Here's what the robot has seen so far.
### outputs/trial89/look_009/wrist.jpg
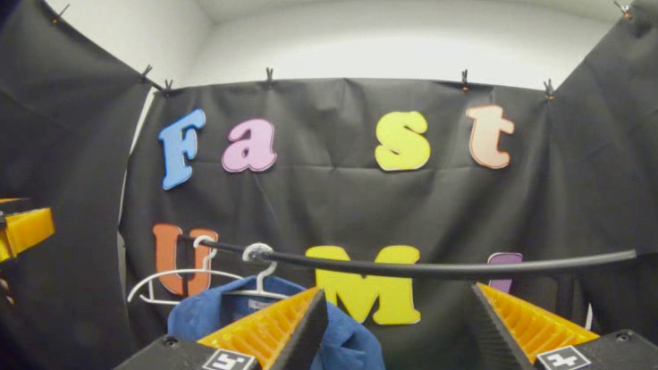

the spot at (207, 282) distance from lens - 35 inches
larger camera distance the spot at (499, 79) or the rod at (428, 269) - The spot at (499, 79)
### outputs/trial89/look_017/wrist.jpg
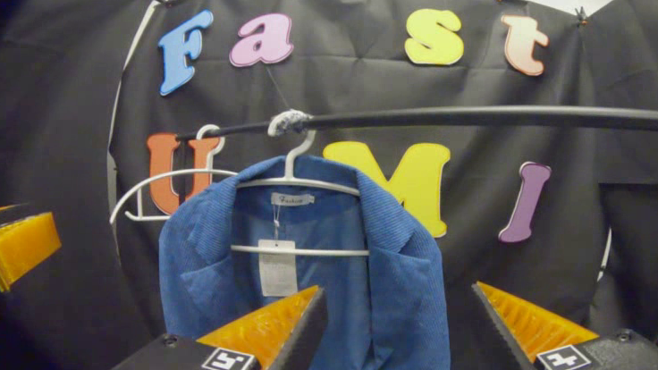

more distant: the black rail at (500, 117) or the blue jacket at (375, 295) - The blue jacket
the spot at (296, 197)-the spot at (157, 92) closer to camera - The spot at (296, 197)
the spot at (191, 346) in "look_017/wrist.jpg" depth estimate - 3 inches
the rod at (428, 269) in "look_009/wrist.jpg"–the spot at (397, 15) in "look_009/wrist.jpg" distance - 86 inches
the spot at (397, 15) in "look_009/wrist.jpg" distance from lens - 70 inches
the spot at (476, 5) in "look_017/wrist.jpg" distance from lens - 29 inches
